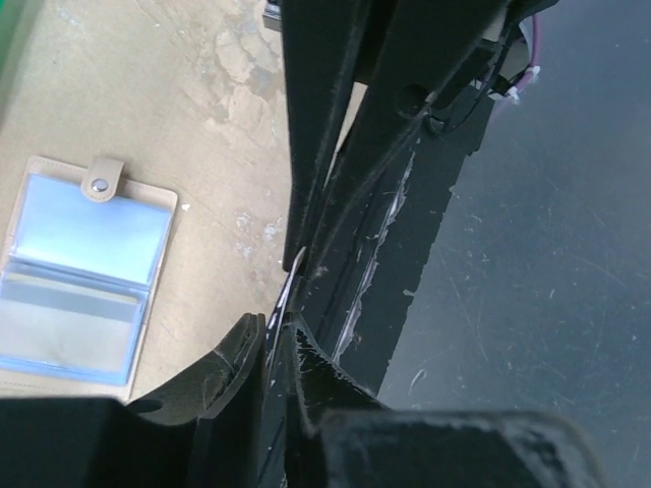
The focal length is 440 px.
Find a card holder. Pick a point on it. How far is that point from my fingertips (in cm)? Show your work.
Where the fingertips would meet: at (273, 322), depth ≈ 14.8 cm
Card holder: at (60, 340), depth ≈ 30.5 cm
Ahead = object depth - fingertip depth = 30.5 - 14.8 = 15.7 cm
Right of the fingertips ≈ -15.8 cm
Down from the fingertips ≈ 4.0 cm
Total distance = √(ahead² + right² + down²) = √(15.7² + (-15.8)² + 4.0²) = 22.6 cm
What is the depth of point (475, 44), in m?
0.10
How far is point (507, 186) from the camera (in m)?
0.43
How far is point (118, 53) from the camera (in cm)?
32.9
